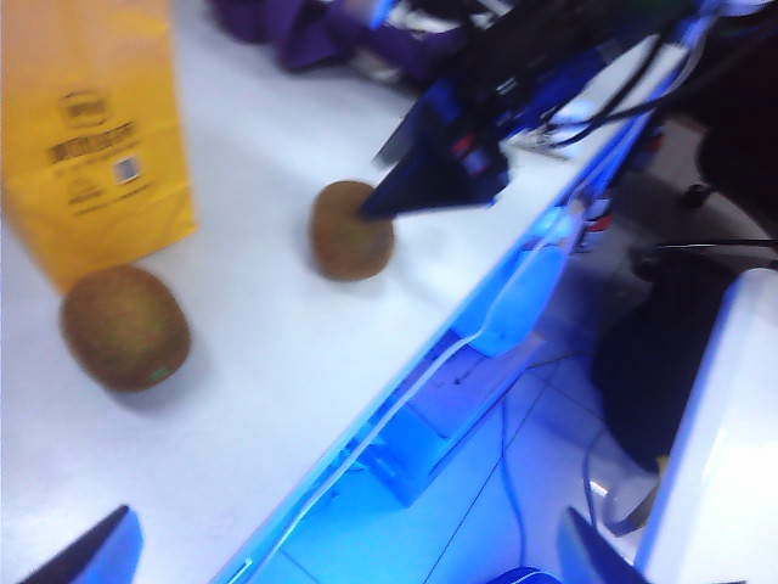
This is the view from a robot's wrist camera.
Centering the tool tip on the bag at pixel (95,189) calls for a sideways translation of 161 millimeters to the left.
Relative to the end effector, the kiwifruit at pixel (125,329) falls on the left.
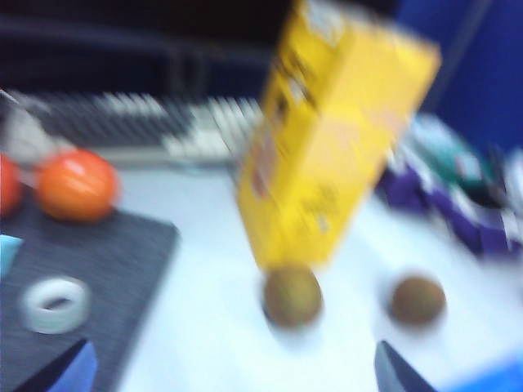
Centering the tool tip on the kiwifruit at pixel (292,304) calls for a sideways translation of 31 millimeters to the right.
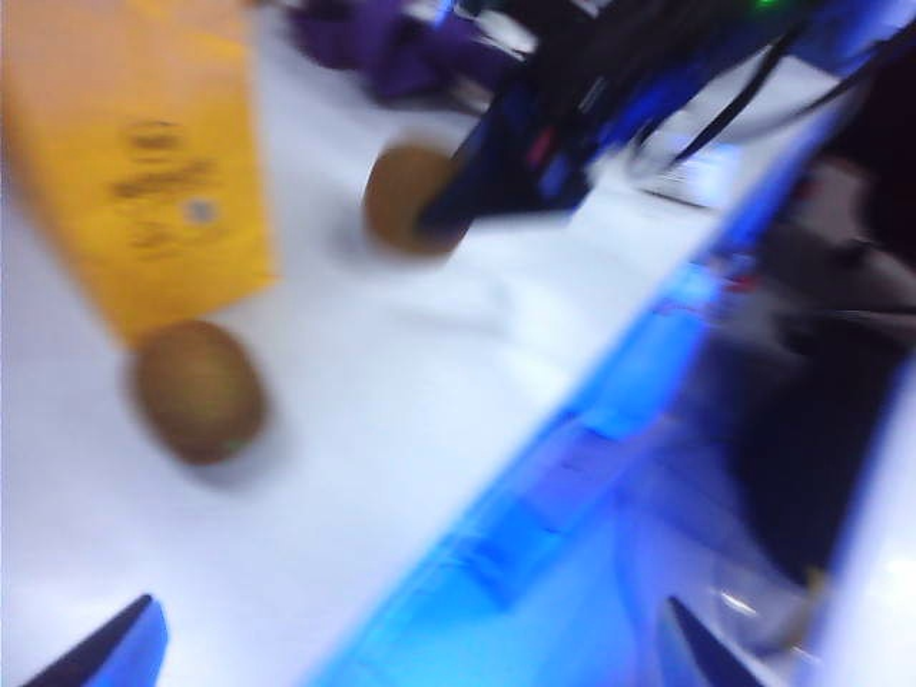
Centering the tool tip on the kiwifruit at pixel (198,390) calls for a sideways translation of 115 millimeters to the left.
